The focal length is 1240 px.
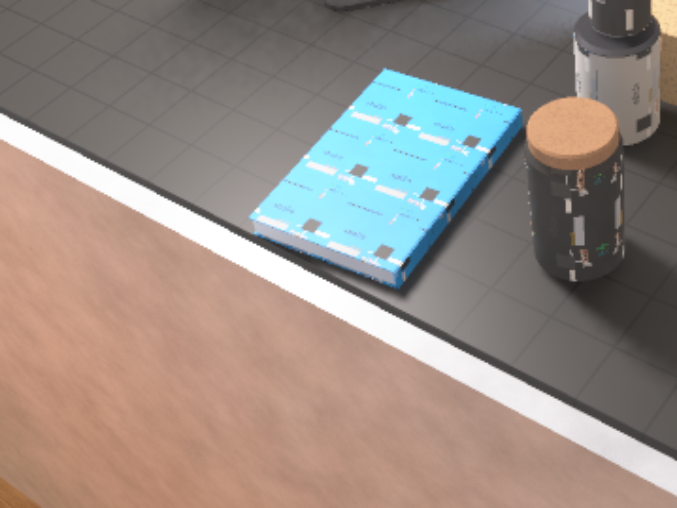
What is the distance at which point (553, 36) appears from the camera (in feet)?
3.945

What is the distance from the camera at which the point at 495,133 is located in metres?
1.091

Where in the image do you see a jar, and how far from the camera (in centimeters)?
(576, 187), 90.1 centimeters

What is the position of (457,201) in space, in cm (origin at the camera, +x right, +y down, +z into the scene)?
(10.1, -4.5, 105.5)

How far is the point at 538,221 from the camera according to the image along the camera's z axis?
0.954m

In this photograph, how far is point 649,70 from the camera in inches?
40.22

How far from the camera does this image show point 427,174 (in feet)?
3.508

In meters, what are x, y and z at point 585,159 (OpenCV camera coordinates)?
(0.179, -0.068, 0.885)

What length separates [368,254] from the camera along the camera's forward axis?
1018 millimetres

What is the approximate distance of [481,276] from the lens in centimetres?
100.6

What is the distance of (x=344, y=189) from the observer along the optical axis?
42.30 inches
